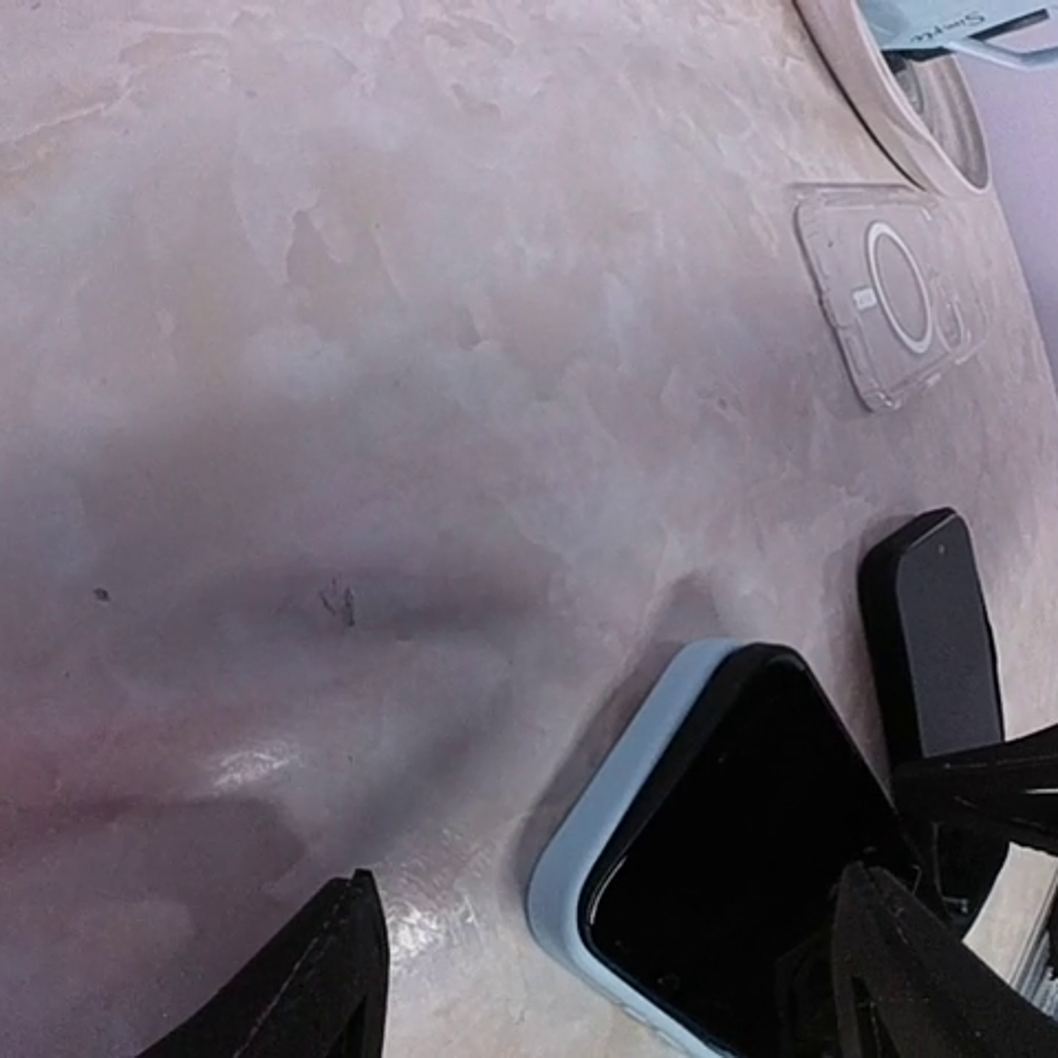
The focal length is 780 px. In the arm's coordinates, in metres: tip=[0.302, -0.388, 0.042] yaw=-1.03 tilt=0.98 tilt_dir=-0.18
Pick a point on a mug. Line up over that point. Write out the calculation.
Mug: pixel (920, 31)
Going straight down, the gripper lands at: (462, 874)
Offset right in the picture ≈ 0.178 m
Offset up in the picture ≈ 0.290 m
Picture right, in the arm's axes = (cos(yaw), sin(yaw)) = (cos(-1.03), sin(-1.03)) = (0.515, -0.857)
Picture up, in the arm's axes = (-sin(yaw), cos(yaw)) = (0.857, 0.515)
Move = offset right × picture right + offset up × picture up = 0.178 × (0.515, -0.857) + 0.290 × (0.857, 0.515) = (0.340, -0.003) m
New position = tip + move = (0.302, -0.388) + (0.340, -0.003) = (0.642, -0.391) m
Distance to move = √(0.340² + (-0.003)²) = 0.340 m
Lined up before moving (within 0.02 m)? 0.340 ≥ 0.02, so no
